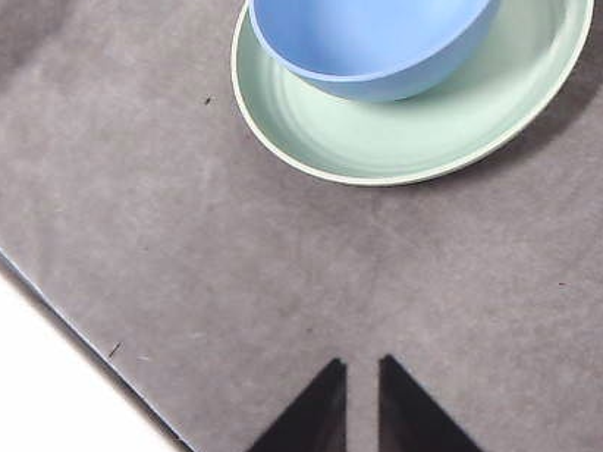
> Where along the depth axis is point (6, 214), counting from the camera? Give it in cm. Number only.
44.6
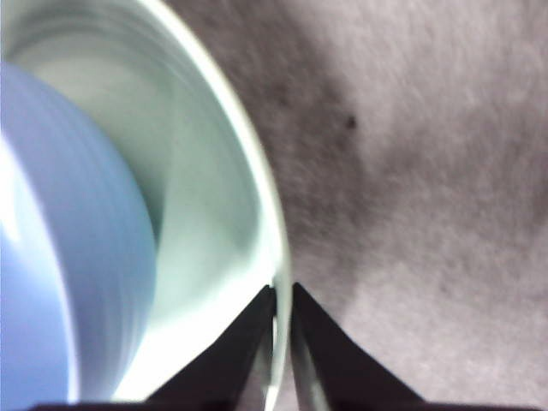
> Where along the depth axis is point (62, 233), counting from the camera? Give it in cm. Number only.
9.3
